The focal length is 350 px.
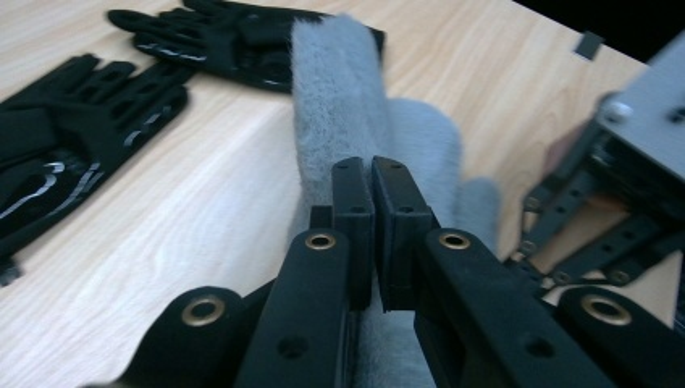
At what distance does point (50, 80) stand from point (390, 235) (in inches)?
11.11

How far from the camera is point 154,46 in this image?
25.8cm

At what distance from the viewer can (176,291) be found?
7.70 inches

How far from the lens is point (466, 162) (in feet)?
0.885

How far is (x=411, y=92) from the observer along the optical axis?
0.300 metres

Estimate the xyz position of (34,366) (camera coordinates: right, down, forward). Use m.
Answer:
(-0.151, 0.084, 0.171)

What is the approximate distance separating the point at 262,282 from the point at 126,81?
0.175 metres

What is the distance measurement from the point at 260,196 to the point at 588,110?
0.987 ft

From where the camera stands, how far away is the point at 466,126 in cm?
28.8

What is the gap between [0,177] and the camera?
0.203 metres

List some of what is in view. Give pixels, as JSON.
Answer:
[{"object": "grey mitten", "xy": [356, 122]}]

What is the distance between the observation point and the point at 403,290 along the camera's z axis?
0.087 meters

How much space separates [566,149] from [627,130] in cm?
5.1

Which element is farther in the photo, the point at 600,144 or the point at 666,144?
the point at 600,144

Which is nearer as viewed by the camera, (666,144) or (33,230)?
(666,144)

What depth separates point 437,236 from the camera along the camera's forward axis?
0.255ft

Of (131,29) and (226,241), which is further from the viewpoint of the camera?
(131,29)

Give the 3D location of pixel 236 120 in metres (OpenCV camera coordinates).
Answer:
(-0.079, -0.055, 0.261)
